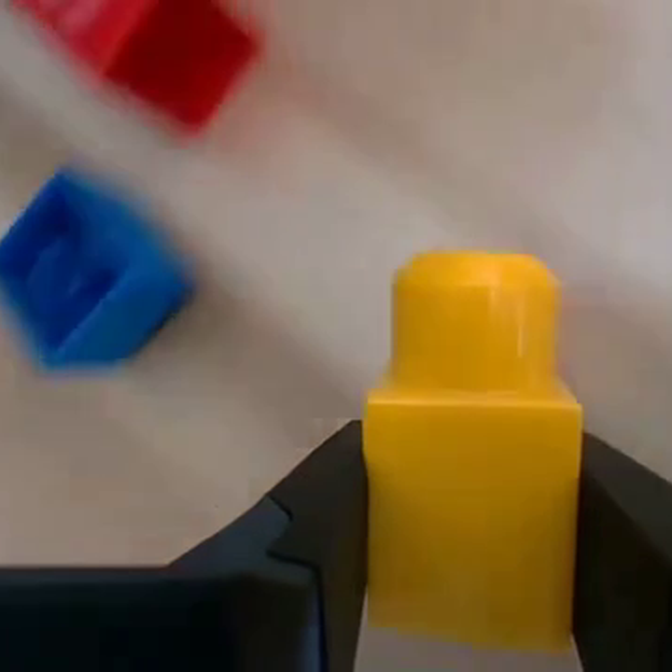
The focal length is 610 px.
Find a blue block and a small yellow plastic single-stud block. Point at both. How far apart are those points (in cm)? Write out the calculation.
Blue block: at (81, 271), depth ≈ 12.7 cm
Small yellow plastic single-stud block: at (475, 409), depth ≈ 8.1 cm
Gap across the image ≈ 8.1 cm
Depth gap = 12.7 - 8.1 = 4.6 cm
Distance = √(gap across the image² + depth gap²) = √(8.1² + 4.6²) = 9.3 cm
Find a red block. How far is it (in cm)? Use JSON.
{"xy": [167, 47], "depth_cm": 12.5}
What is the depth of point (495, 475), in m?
0.082
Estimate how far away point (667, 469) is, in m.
0.109
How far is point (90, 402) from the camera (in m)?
0.149
